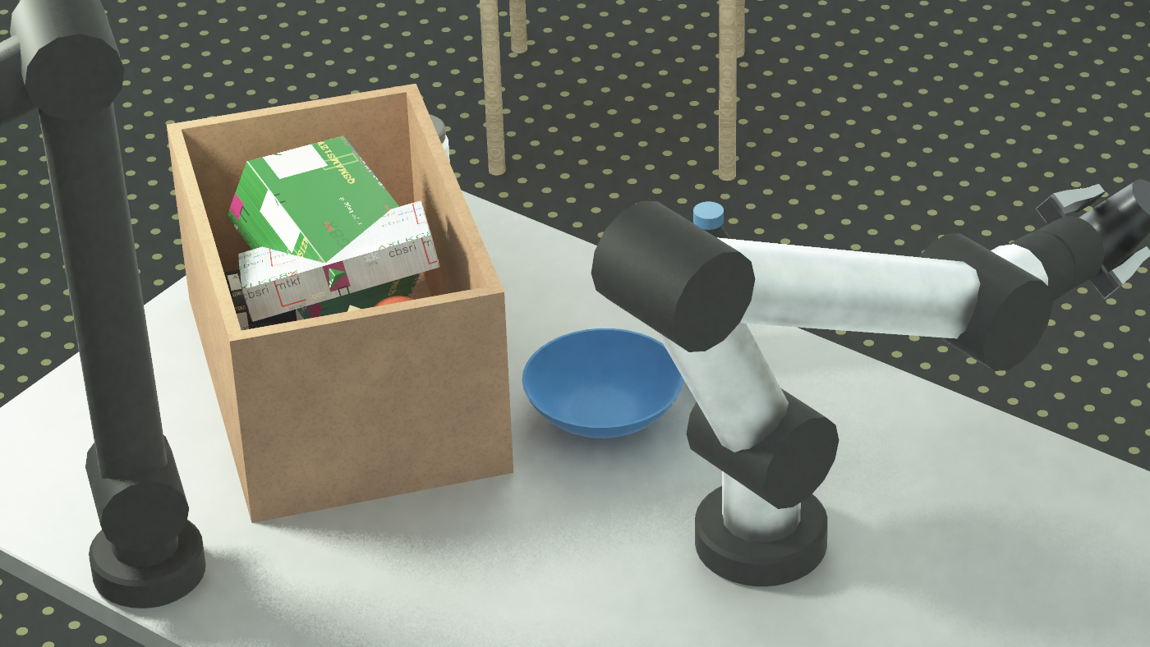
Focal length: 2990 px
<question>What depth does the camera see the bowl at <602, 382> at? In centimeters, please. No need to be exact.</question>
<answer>303 centimetres.</answer>
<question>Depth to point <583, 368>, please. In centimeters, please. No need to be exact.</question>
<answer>303 centimetres.</answer>
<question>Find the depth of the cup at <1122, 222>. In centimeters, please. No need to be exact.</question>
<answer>298 centimetres.</answer>
